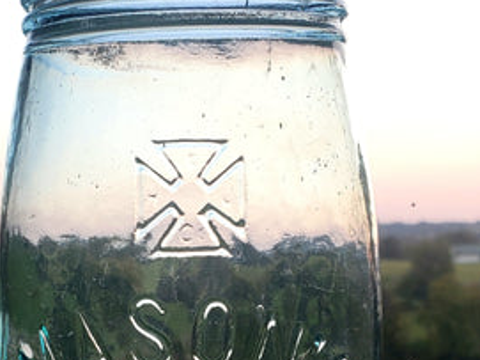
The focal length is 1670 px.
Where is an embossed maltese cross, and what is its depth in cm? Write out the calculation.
Location: (190, 199)
Opposite edges: (186, 254), (195, 140)
Apparent span = √((195 − 186)² + (254 − 140)²) = 114 px
Real span ≈ 2.7 cm
Depth = focal length × real span / apparent span = 1670 × 2.7 / 114 = 39.6 cm
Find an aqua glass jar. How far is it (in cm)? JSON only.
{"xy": [188, 352], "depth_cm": 41.1}
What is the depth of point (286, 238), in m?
0.41
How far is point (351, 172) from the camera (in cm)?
42.1
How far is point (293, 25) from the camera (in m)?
0.41
